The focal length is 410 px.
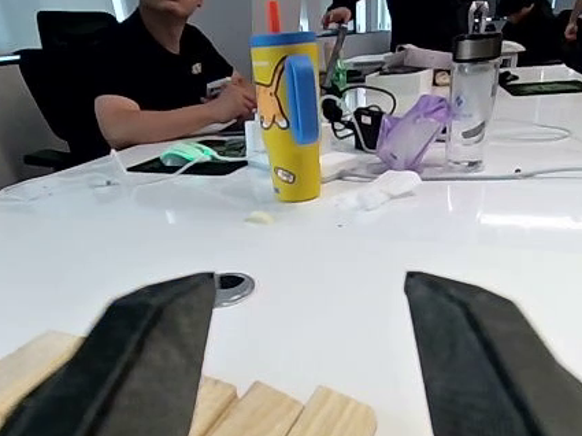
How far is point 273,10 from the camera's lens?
0.517 m

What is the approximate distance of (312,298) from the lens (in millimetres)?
348

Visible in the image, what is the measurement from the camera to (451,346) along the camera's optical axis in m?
0.072

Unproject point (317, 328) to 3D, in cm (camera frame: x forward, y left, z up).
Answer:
(30.7, -2.0, -8.4)

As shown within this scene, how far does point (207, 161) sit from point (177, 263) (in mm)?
428

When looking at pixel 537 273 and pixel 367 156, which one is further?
pixel 367 156

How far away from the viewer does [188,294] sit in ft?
0.273

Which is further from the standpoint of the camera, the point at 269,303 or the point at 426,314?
the point at 269,303

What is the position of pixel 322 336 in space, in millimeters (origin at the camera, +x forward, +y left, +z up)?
(297, -23, -87)

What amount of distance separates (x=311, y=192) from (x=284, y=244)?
15.1cm

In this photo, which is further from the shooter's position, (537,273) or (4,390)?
(537,273)

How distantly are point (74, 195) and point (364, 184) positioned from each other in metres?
0.481

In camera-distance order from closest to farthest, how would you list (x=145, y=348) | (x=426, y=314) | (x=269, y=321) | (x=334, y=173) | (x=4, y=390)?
(x=145, y=348)
(x=426, y=314)
(x=4, y=390)
(x=269, y=321)
(x=334, y=173)

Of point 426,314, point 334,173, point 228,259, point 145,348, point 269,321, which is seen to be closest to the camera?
point 145,348

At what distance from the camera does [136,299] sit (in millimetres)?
76

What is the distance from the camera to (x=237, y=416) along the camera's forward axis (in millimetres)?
208

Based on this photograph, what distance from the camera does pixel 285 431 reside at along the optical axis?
197mm

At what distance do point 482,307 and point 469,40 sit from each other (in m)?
0.601

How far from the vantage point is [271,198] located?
613 millimetres

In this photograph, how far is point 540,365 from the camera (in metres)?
0.059

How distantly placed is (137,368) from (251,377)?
21.7 cm

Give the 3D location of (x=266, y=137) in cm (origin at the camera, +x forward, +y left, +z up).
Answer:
(56.9, 3.2, 10.4)

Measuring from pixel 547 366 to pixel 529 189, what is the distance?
1.799 ft
